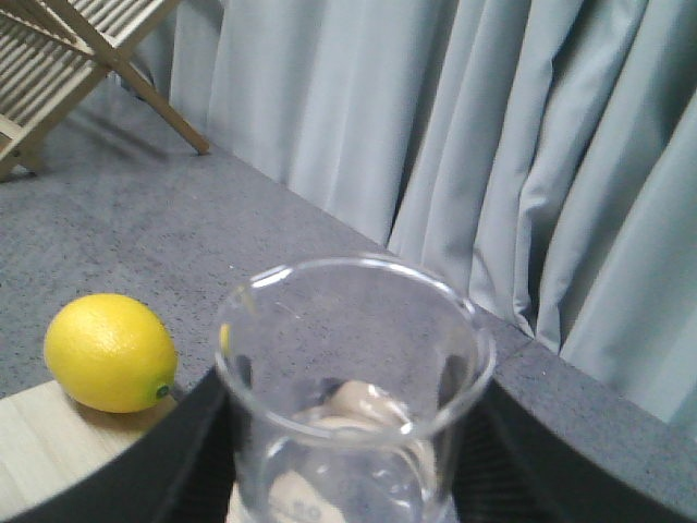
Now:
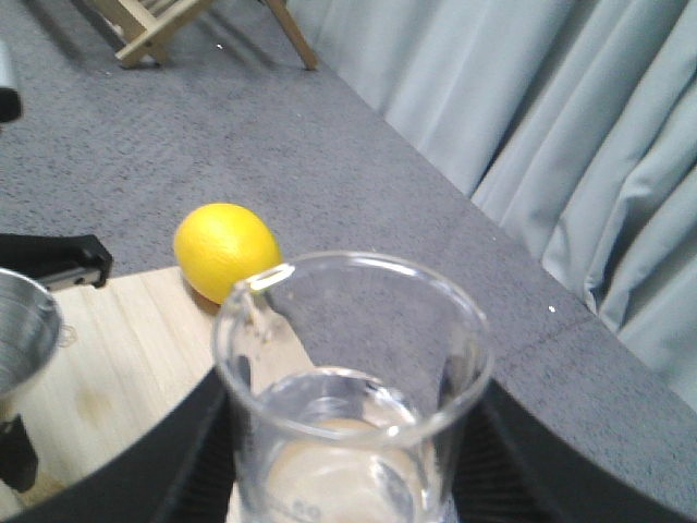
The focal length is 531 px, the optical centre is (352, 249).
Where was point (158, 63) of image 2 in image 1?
[33, 172]
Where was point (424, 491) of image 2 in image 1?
moved
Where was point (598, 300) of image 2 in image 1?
[532, 322]
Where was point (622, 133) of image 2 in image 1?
[507, 151]
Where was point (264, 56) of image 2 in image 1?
[152, 148]
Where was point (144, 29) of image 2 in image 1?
[9, 140]
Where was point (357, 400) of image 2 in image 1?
moved
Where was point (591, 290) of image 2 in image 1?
[522, 313]
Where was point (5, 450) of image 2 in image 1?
out of view
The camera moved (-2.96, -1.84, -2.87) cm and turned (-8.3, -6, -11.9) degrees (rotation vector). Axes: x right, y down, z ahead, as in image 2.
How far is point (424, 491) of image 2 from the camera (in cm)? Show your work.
In image 1: it moved, so can't triangulate
Depth by eye ≈ 9.5 cm
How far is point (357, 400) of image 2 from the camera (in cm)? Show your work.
In image 1: it moved, so can't triangulate
Depth by eye ≈ 12.7 cm
